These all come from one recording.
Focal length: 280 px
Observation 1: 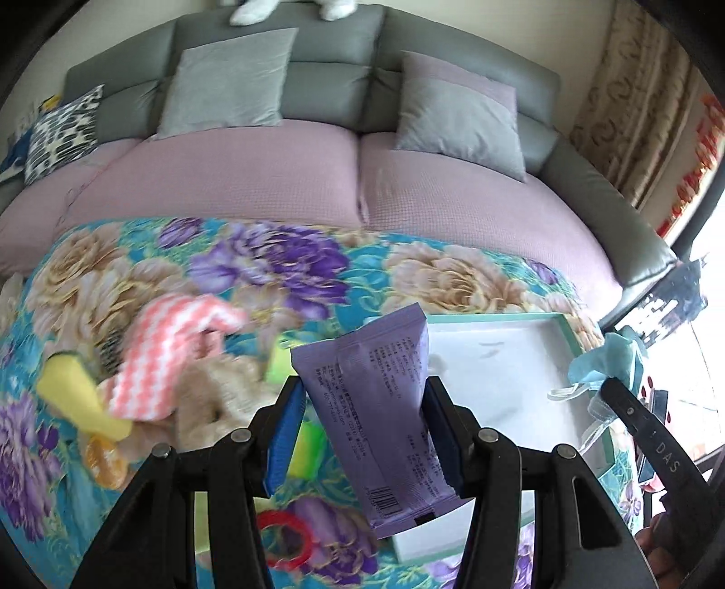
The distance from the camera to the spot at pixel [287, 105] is 63.5 cm.
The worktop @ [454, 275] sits 35.7 cm from the camera.
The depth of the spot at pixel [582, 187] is 66.0 cm.
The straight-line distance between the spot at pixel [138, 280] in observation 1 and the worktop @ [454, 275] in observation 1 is 41.3 cm.
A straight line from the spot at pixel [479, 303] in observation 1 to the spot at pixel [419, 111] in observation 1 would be 55.2 cm long.
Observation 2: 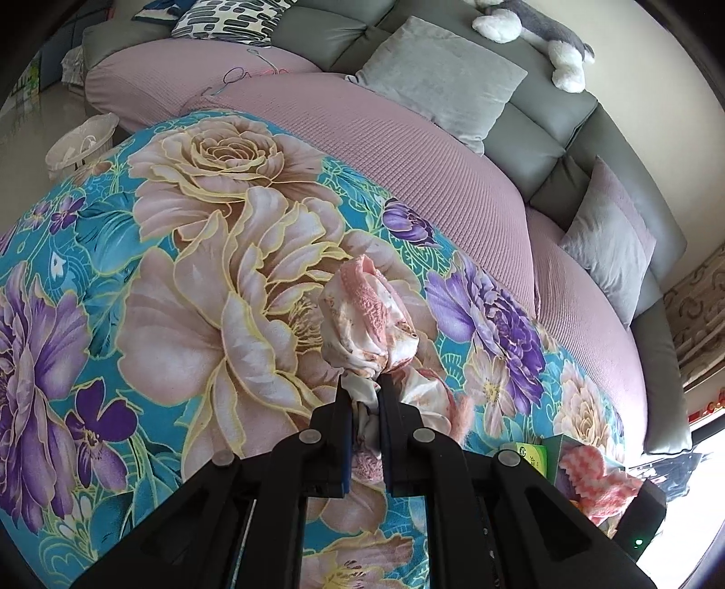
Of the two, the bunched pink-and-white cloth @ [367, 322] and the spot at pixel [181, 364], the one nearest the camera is the bunched pink-and-white cloth @ [367, 322].
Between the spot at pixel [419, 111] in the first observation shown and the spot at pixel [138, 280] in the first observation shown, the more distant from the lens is the spot at pixel [419, 111] in the first observation shown.
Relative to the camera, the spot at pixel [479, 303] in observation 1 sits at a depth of 33.7 cm.
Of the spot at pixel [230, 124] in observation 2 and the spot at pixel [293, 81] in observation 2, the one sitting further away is the spot at pixel [293, 81] in observation 2.
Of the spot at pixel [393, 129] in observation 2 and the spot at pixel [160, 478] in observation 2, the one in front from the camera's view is the spot at pixel [160, 478] in observation 2.
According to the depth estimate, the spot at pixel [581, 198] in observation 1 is 66.0 cm from the camera.
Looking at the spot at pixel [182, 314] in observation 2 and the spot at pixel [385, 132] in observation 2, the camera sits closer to the spot at pixel [182, 314] in observation 2.
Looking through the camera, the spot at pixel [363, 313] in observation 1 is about 29.9 cm away.
